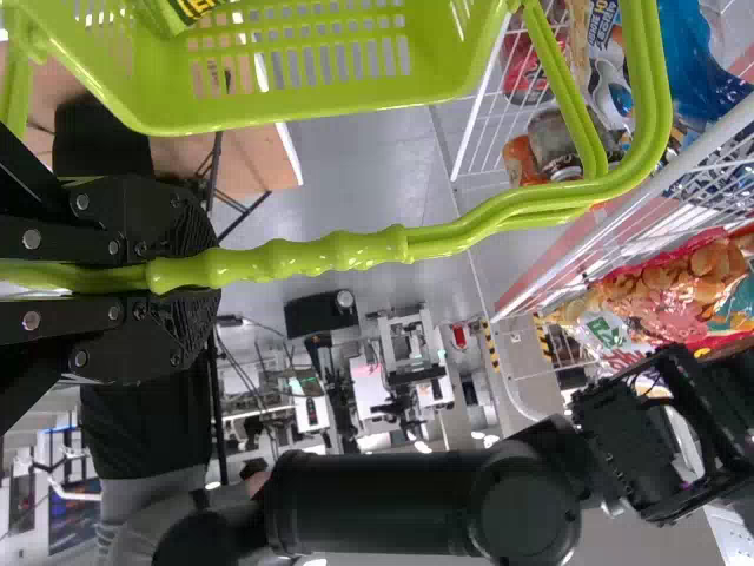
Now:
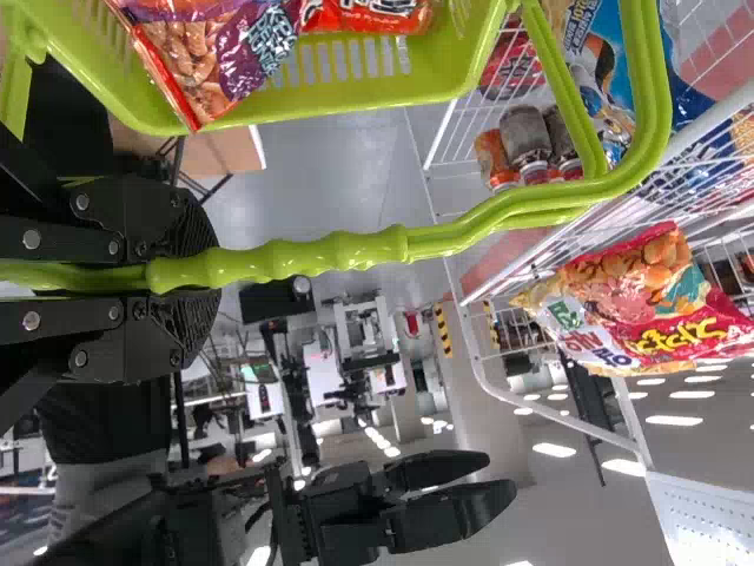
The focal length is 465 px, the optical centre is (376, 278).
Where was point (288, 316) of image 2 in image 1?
[331, 330]
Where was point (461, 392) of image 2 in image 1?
[507, 407]
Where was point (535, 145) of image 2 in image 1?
[566, 150]
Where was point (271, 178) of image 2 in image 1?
[310, 196]
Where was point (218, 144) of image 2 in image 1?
[255, 163]
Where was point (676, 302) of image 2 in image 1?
[732, 318]
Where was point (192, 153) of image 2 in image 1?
[231, 173]
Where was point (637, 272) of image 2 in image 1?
[684, 286]
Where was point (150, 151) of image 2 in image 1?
[189, 172]
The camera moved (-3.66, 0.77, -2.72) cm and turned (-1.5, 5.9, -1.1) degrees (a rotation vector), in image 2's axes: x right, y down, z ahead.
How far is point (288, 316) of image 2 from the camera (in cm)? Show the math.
Same point in image 1: (331, 330)
Lens distortion: small
With the camera's turn undone = (331, 330) rotated by (1.5, -5.9, 1.1) degrees = (281, 317)
Shift in x = 281 - 288 = -7 px, too small to triangulate
Depth by eye ≈ 328.8 cm
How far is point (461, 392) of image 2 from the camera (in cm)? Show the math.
Same point in image 1: (507, 407)
Lens distortion: small
With the camera's turn undone = (507, 407) rotated by (1.5, -5.9, 1.1) degrees = (454, 393)
Shift in x = 454 - 461 = -7 px, too small to triangulate
Depth by eye ≈ 530.3 cm
